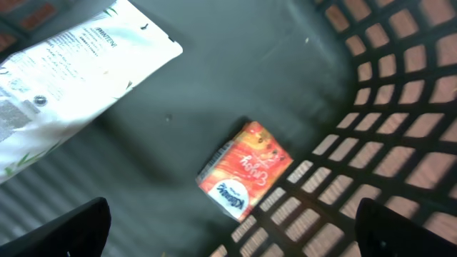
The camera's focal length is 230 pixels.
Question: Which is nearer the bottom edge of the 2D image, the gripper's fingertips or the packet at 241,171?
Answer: the gripper's fingertips

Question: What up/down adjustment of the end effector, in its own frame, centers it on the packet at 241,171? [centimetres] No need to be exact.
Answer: 5 centimetres down

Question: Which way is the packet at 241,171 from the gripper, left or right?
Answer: right

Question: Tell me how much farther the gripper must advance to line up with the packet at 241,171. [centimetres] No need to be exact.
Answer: approximately 10 centimetres

